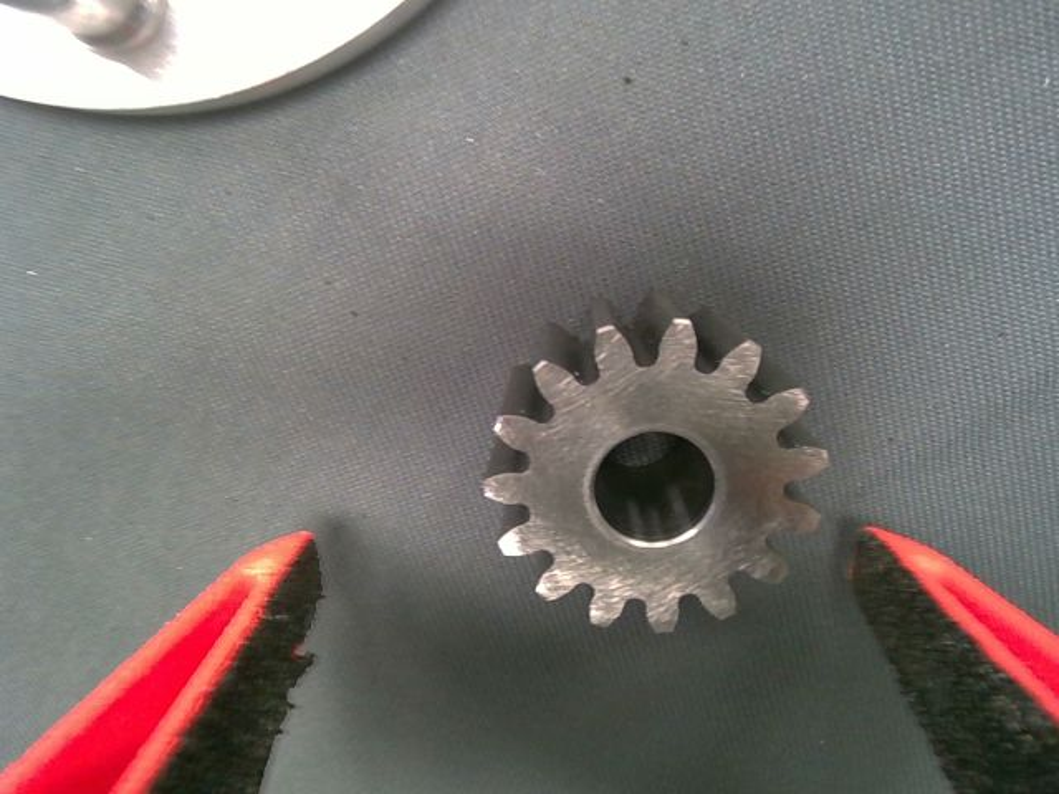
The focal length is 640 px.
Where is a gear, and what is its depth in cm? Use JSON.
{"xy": [652, 483], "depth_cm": 9.3}
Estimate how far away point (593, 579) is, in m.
0.082
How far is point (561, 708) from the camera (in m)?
0.117
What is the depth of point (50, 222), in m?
0.095
